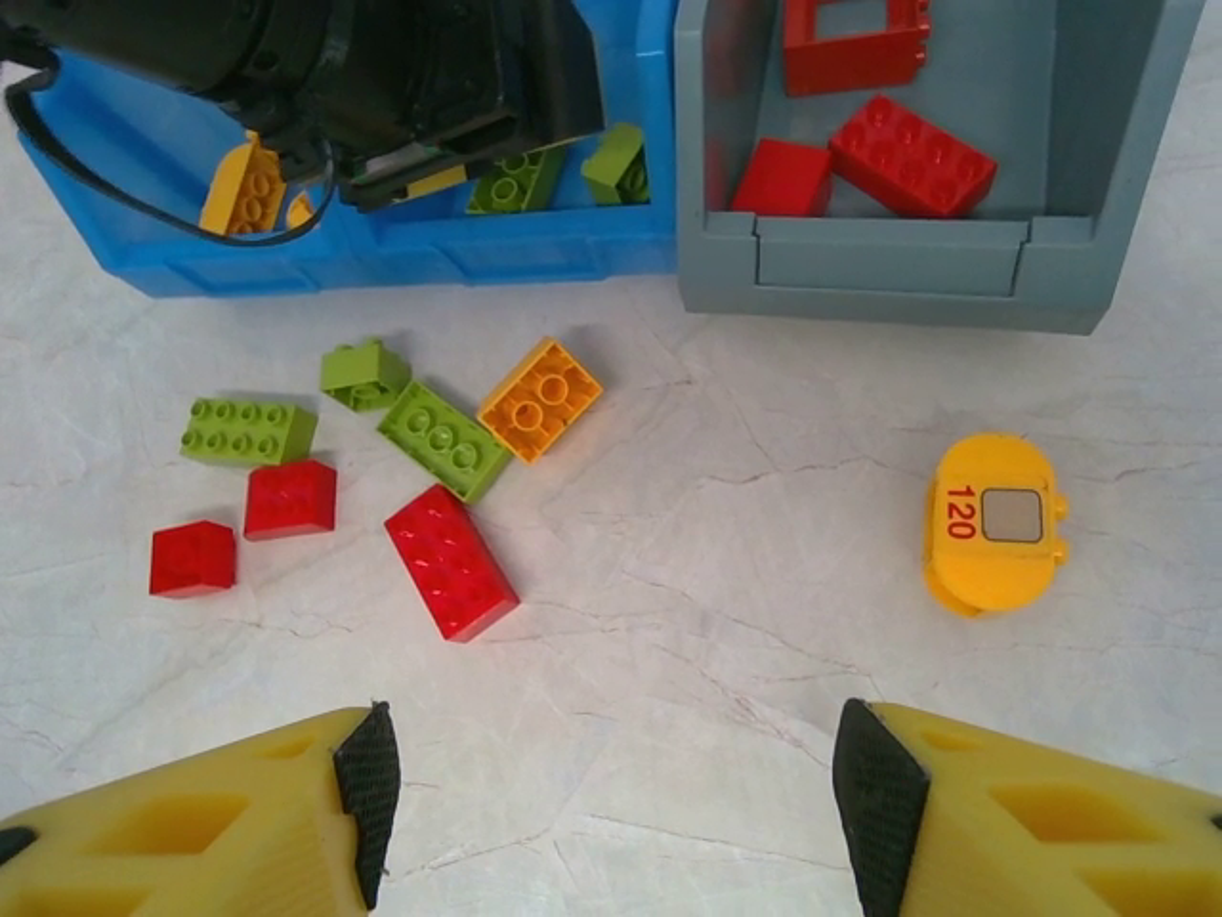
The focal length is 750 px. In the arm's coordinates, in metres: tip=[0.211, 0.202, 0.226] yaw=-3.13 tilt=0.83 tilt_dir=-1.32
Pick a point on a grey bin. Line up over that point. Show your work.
Grey bin: pixel (898, 258)
Going straight down, the gripper lands at: (753, 733)
Gap right in the image ≈ 0.068 m
Gap up in the image ≈ 0.161 m
Image right, in the arm's axes = (cos(yaw), sin(yaw)) = (cos(-3.13), sin(-3.13)) = (-1.000, -0.012)
Image up, in the arm's axes = (-sin(yaw), cos(yaw)) = (0.012, -1.000)
Move = gap right · image right + gap up · image up = 0.068 · (-1.000, -0.012) + 0.161 · (0.012, -1.000) = (-0.066, -0.162) m
New position = tip + move = (0.211, 0.202) + (-0.066, -0.162) = (0.145, 0.040) m
Length of the move = √((-0.066)² + (-0.162)²) = 0.175 m
Already lined up (within 0.02 m)? 0.175 ≥ 0.02, so no
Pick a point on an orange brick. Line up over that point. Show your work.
Orange brick: pixel (541, 398)
Going straight down, the gripper lands at: (753, 733)
Gap right in the image ≈ -0.078 m
Gap up in the image ≈ 0.139 m
Image right, in the arm's axes = (cos(yaw), sin(yaw)) = (cos(-3.13), sin(-3.13)) = (-1.000, -0.012)
Image up, in the arm's axes = (-sin(yaw), cos(yaw)) = (0.012, -1.000)
Move = gap right · image right + gap up · image up = -0.078 · (-1.000, -0.012) + 0.139 · (0.012, -1.000) = (0.080, -0.138) m
New position = tip + move = (0.211, 0.202) + (0.080, -0.138) = (0.291, 0.064) m
Length of the move = √(0.080² + (-0.138)²) = 0.160 m
Already lined up (within 0.02 m)? 0.160 ≥ 0.02, so no
